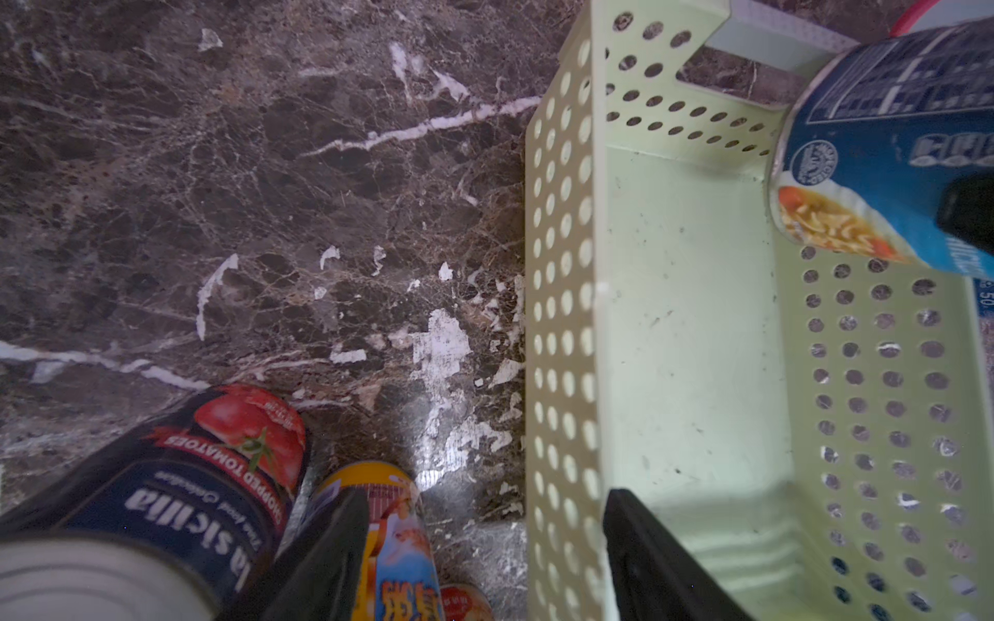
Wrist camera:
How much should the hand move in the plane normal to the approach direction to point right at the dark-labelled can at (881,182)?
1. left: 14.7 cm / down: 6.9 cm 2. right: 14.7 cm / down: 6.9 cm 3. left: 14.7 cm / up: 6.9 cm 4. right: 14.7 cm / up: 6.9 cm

4

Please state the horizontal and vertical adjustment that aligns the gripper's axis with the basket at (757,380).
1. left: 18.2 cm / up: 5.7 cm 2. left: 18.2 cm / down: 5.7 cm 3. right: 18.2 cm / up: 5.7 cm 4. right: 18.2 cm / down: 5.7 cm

4

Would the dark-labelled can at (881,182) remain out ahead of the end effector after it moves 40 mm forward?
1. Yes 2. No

1

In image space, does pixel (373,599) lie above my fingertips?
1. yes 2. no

2

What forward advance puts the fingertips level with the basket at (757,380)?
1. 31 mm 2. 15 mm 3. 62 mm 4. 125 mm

4

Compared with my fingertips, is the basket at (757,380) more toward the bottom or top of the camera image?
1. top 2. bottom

1

